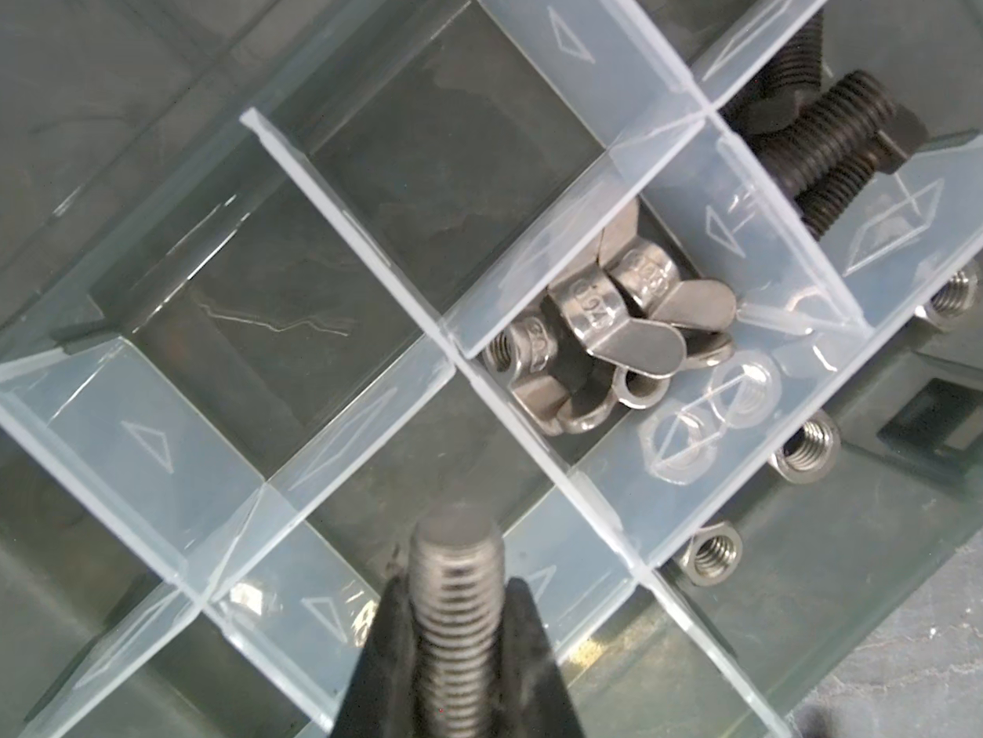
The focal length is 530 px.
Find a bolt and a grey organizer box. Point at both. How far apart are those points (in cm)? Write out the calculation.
Bolt: pixel (851, 110), depth ≈ 13.2 cm
Grey organizer box: pixel (255, 441), depth ≈ 16.2 cm
Difference in the image plane ≈ 18.2 cm
Depth difference = 16.2 - 13.2 = 3.0 cm
Distance = √(difference in the image plane² + depth difference²) = √(18.2² + 3.0²) = 18.4 cm
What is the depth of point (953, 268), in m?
0.12
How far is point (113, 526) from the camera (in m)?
0.11
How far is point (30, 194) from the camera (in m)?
0.14
